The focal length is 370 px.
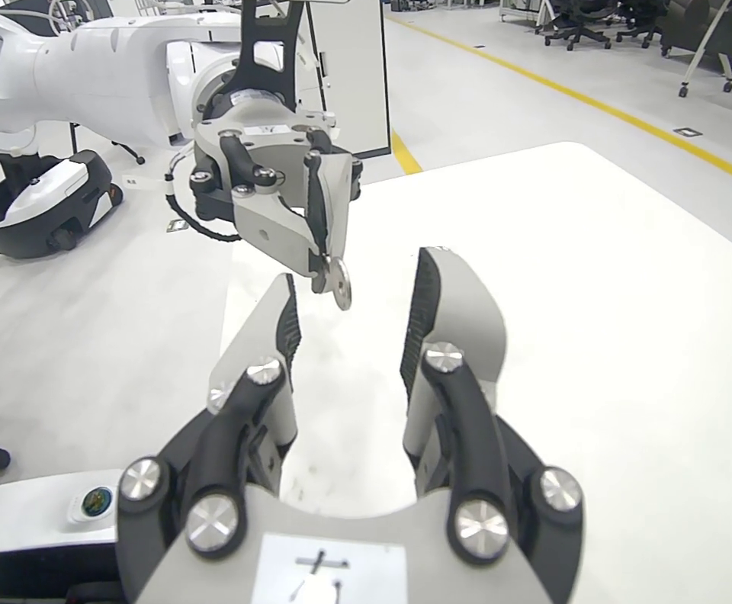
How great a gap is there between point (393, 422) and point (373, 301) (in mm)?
146

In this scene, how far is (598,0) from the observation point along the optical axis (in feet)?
10.699

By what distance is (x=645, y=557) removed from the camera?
0.784 ft

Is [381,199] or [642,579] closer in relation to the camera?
[642,579]

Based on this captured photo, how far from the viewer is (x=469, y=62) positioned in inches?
138.18

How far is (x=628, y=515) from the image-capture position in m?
0.257

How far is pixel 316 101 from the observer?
1.927 metres

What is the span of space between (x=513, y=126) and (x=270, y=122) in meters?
2.592

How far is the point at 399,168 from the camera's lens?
213.4 centimetres

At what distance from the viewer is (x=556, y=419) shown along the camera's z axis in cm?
30.8

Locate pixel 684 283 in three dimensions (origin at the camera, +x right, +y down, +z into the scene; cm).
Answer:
(32.5, -1.9, 38.7)

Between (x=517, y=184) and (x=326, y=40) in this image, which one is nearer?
(x=517, y=184)

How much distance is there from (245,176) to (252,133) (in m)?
0.032

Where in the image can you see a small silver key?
(339, 281)

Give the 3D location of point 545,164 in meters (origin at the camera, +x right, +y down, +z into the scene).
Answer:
(0.281, -0.217, 0.579)

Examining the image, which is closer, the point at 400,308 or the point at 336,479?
the point at 336,479

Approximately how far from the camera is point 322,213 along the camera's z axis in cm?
14.7

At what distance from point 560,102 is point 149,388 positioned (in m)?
3.009
